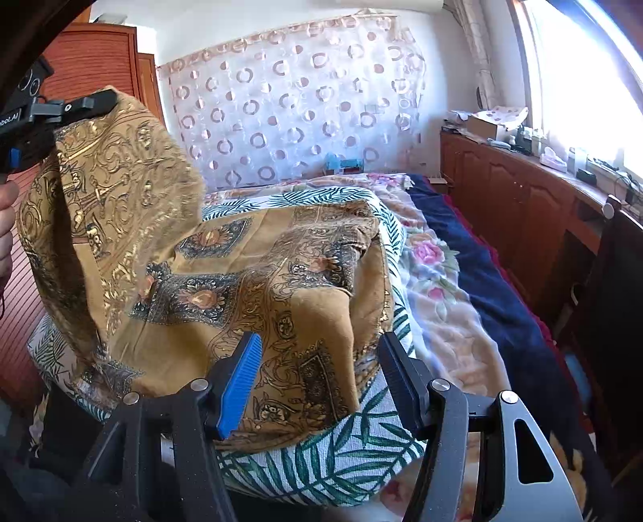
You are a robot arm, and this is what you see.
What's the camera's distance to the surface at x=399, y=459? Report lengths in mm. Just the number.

103

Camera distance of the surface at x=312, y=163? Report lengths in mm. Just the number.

1967

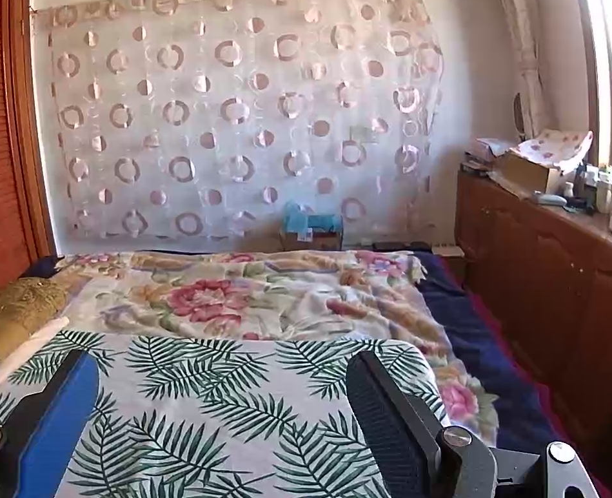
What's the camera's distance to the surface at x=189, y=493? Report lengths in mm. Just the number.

291

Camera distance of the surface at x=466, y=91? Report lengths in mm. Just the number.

2024

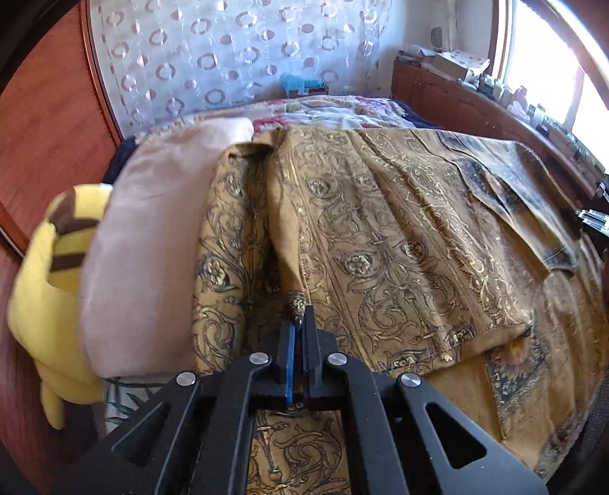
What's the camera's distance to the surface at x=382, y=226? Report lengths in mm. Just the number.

170

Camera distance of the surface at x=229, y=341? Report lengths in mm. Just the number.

110

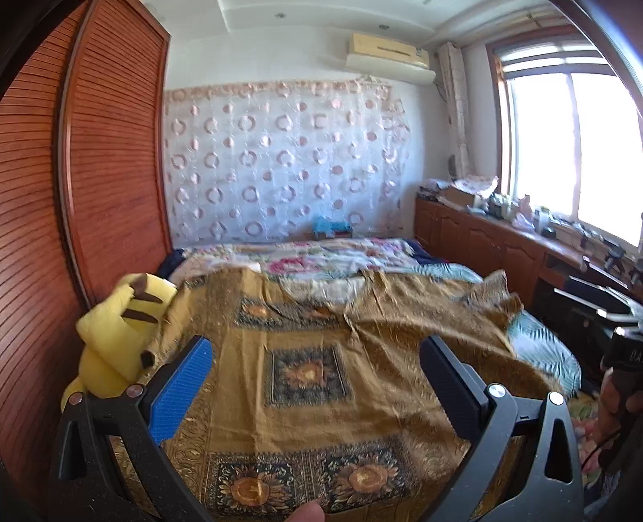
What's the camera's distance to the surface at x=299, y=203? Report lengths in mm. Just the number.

2106

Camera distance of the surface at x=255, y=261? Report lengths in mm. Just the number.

1274

